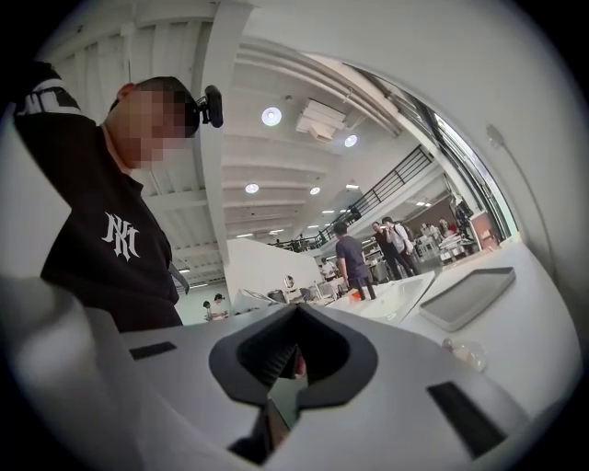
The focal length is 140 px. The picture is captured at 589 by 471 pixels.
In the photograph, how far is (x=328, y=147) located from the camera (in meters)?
4.127

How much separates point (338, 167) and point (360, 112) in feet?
7.124

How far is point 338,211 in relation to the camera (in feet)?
18.668

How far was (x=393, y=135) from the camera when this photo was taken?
337.7 cm

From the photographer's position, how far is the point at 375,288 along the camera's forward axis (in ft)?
3.615

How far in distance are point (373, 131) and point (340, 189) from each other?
2.440m

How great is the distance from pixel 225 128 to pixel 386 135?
4.832 m

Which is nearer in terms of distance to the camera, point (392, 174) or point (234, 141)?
point (234, 141)

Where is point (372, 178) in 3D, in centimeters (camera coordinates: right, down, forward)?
(251.6, -205.1, 427.9)

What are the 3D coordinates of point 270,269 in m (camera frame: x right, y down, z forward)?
(-1.037, 1.132, 4.828)

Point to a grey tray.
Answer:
[469, 297]

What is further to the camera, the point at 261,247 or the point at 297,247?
the point at 297,247

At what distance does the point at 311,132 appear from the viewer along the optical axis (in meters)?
3.348

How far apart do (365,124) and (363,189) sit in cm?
222.5

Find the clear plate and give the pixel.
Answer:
[465,352]

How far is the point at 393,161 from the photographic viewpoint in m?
3.644

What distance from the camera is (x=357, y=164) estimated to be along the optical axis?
447.9cm

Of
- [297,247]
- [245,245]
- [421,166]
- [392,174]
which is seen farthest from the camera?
[297,247]

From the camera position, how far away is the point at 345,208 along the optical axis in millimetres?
5434
